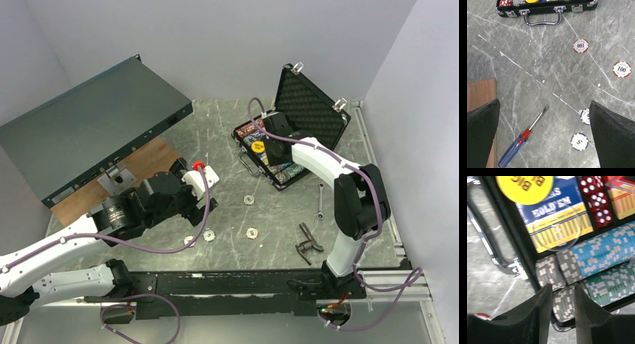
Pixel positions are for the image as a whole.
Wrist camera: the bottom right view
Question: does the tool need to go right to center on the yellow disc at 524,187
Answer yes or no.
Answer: no

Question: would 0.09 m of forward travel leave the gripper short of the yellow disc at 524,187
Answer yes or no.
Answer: no

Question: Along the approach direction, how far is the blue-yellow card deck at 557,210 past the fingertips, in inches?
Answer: 2.8 in

